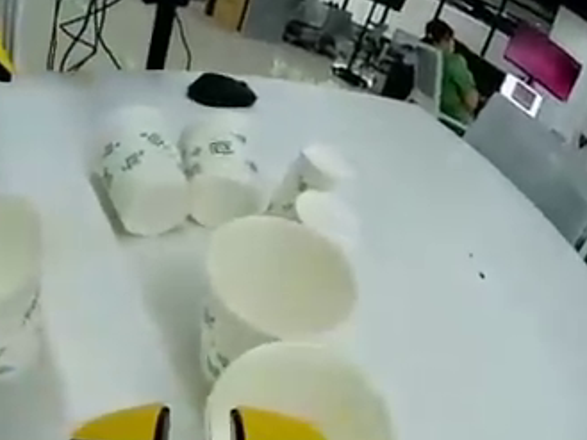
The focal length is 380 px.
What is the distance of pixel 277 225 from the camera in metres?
0.192

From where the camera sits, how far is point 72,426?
143mm

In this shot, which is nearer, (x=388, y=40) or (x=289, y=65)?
(x=289, y=65)

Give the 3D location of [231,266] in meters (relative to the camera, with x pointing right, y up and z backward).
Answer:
(-0.027, -0.021, -0.164)

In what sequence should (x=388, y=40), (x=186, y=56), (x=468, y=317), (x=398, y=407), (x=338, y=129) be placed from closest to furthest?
(x=398, y=407) < (x=468, y=317) < (x=338, y=129) < (x=186, y=56) < (x=388, y=40)

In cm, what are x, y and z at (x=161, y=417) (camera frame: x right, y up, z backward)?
(-3.3, -5.5, -8.8)

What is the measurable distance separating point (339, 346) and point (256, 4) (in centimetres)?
464.7

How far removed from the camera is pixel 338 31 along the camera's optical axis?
15.907 feet

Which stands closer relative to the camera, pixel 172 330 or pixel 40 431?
pixel 40 431

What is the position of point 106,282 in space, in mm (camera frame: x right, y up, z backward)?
(-120, -41, -219)

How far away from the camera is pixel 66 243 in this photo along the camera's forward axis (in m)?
0.227

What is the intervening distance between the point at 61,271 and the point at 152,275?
63 mm

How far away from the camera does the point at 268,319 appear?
0.484 ft

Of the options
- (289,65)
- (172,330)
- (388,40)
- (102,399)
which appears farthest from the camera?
(388,40)

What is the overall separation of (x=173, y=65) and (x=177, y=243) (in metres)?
2.820

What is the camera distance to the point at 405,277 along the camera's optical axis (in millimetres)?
362

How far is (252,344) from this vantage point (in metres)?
0.148

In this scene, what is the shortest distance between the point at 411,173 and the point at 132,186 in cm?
47.0

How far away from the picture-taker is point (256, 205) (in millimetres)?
297

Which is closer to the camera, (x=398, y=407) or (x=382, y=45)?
(x=398, y=407)

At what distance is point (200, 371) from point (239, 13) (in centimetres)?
470.8

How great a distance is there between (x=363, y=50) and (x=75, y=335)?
5.240m

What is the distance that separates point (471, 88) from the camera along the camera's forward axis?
1.935 meters
